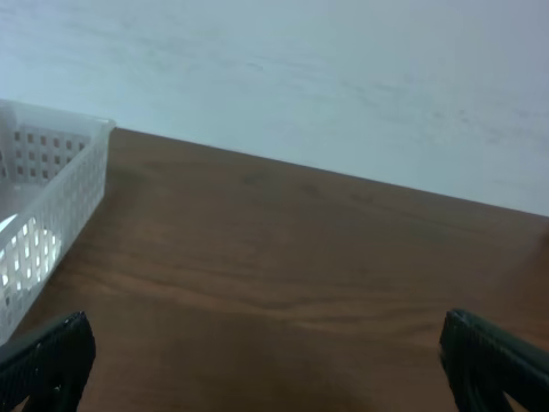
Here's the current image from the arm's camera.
Input: depth from camera for the white basket seen at (0, 206)
I need it in cm.
Output: 36.7cm
Input: Tell me the distance from the viewpoint to point (249, 180). I need it in cm.
Output: 54.7cm
Input: Give me the depth of point (50, 103). I need it in cm.
Output: 57.6cm
Input: Need depth of point (260, 93) from the camera. I need it in cm.
Output: 57.5cm
Input: From the camera's point of view, is point (95, 272) more than 58cm away? (yes/no)
Output: no
Input: Is point (108, 262) more distant from the camera than 10cm? (yes/no)
Output: yes
Input: What's the camera depth reading for point (126, 86), in cm?
Output: 56.5cm
